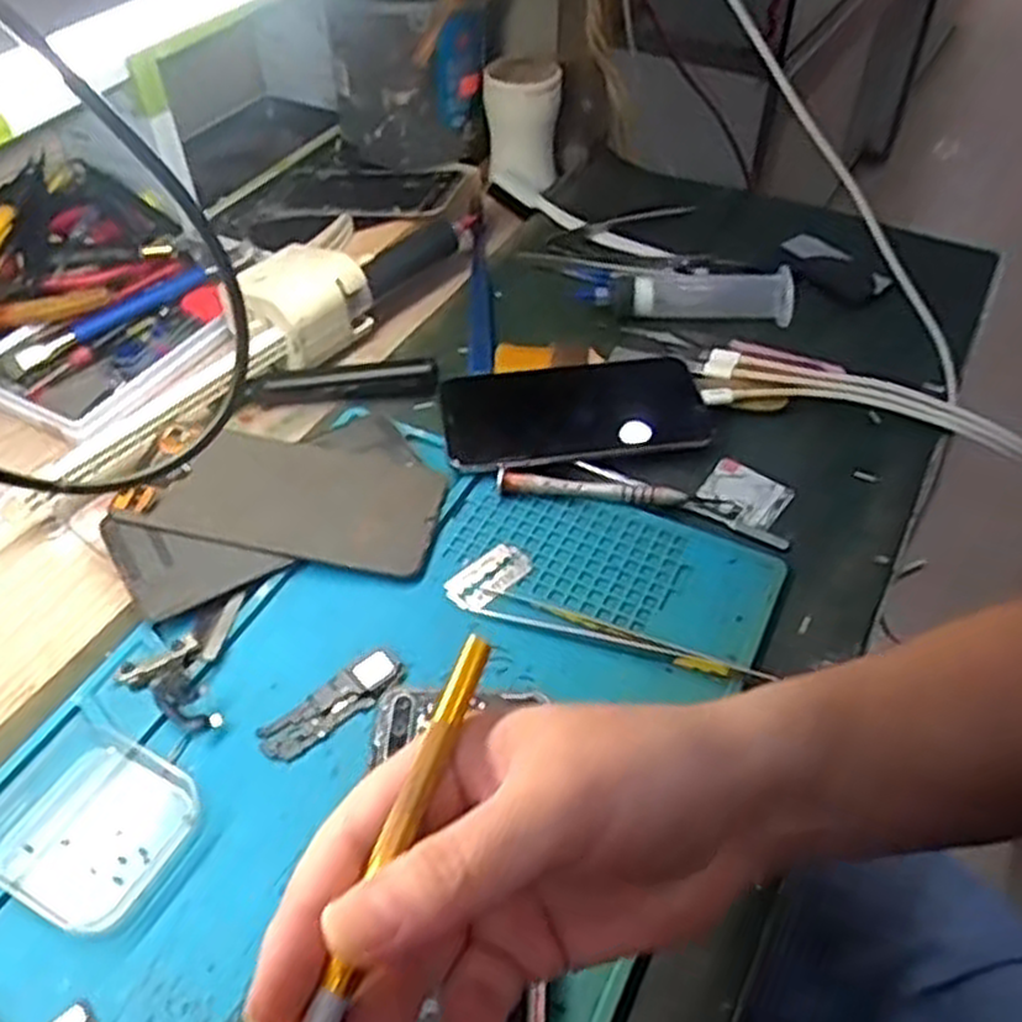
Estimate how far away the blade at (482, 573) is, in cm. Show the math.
Edge pixels: (453, 603), (522, 550)
True size across the view ≈ 4.1 cm
Size in the image = √((522 − 453)² + (603 − 550)²) = 87 px
Focal length ≈ 900 px
Depth = focal length × true size ÷ size in the image = 900 × 4.1 ÷ 87 = 42.4 cm
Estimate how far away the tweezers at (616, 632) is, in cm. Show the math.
Edge pixels: (493, 594), (765, 683)
True size across the view ≈ 12.4 cm
Size in the image = √((765 − 493)² + (683 − 594)²) = 286 px
Depth = focal length × true size ÷ size in the image = 900 × 12.4 ÷ 286 = 39.0 cm
